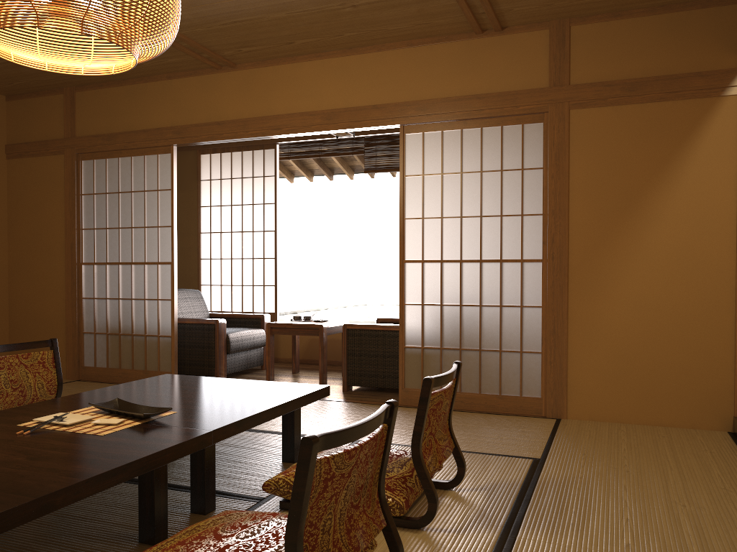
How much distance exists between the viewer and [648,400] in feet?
12.6

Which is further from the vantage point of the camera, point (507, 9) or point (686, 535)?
point (507, 9)

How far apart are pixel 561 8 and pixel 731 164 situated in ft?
4.41

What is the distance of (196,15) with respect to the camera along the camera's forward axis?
3918 millimetres

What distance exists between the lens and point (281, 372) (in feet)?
19.4

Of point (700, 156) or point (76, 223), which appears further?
point (76, 223)

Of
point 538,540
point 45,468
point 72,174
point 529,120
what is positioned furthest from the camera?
point 72,174

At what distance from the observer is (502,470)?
2953 mm

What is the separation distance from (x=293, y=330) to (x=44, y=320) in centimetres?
222

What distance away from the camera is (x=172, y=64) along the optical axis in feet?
15.9

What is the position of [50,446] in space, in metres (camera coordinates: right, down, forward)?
(-1.01, 0.50, 2.03)

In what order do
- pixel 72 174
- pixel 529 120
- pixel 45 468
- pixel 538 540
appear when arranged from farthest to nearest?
pixel 72 174 > pixel 529 120 > pixel 538 540 > pixel 45 468

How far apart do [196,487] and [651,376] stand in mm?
2760

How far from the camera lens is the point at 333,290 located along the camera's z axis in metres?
13.1

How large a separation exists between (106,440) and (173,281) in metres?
3.12

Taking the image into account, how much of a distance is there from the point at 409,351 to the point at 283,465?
13.0 feet

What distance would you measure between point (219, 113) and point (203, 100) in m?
0.19

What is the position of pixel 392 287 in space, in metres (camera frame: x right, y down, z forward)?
(0.48, -0.02, 12.64)

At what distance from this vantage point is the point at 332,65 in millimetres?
4547

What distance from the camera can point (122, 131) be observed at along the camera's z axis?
522 cm

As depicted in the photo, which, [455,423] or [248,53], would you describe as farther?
[248,53]

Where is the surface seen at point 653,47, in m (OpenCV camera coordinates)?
(1.69, -1.44, 3.80)

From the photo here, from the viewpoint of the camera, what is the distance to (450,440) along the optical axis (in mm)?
2626
